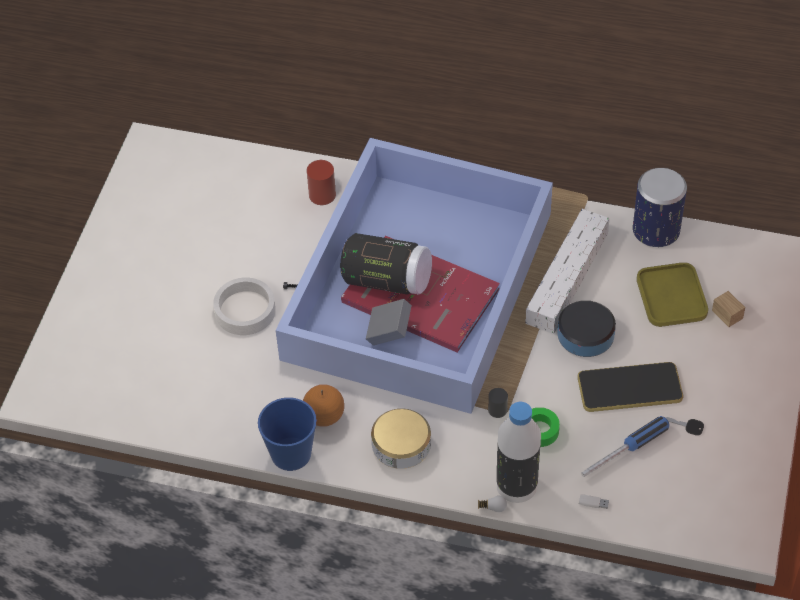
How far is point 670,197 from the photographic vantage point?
9.007 ft

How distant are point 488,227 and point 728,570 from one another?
26.76 inches

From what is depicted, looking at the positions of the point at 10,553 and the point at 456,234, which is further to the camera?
the point at 456,234

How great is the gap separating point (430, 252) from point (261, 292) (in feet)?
0.87

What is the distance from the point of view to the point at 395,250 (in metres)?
2.72

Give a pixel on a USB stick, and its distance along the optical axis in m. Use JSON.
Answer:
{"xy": [593, 501], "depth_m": 2.543}

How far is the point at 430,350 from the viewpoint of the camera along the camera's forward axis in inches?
106.84

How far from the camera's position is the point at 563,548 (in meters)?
3.51

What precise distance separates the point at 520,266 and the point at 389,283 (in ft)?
0.65

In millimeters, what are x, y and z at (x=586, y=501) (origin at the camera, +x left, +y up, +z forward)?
(-260, -281, 2543)

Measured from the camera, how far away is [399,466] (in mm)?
2583

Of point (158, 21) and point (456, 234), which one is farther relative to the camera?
point (158, 21)

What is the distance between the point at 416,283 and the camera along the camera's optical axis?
2714 mm

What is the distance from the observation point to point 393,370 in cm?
262.8

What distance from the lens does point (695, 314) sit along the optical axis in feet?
9.00

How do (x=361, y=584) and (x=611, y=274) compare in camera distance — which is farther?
(x=611, y=274)

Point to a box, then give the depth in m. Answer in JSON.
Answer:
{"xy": [567, 270], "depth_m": 2.756}

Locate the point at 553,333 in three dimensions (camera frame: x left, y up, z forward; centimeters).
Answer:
(-22.9, -5.0, 272.9)

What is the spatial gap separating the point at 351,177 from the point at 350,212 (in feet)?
0.18
